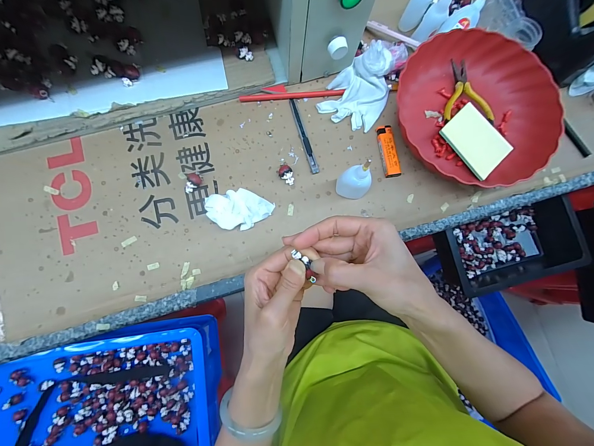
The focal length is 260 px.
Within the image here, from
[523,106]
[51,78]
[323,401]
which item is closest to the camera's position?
[323,401]

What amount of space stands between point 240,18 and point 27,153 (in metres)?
0.372

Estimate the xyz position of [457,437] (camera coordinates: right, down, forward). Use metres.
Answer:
(0.130, 0.174, 0.210)

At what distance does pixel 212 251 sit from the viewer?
1.225ft

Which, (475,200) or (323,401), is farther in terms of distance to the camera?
(475,200)

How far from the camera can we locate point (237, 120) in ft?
1.327

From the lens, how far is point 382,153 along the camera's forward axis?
0.404 meters

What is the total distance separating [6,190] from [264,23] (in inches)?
17.78

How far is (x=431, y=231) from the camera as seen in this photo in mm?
408

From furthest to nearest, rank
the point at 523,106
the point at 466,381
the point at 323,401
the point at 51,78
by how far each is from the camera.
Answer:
the point at 523,106 > the point at 51,78 > the point at 323,401 > the point at 466,381

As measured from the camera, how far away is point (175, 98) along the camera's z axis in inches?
15.20

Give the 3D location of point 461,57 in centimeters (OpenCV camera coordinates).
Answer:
(27.4, -27.6, 43.1)

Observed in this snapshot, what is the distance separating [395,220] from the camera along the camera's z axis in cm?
39.4

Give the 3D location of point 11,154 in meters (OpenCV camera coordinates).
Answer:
(-0.407, -0.098, 0.369)

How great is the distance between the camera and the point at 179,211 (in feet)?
1.247

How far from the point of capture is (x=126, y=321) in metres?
0.363

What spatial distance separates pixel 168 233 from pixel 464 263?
2.152 feet

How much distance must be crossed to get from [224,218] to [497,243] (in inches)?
26.83

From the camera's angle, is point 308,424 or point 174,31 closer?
point 308,424

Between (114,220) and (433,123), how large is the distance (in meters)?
0.512

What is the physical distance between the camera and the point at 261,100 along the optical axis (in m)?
0.411

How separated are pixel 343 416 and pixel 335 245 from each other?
0.632ft
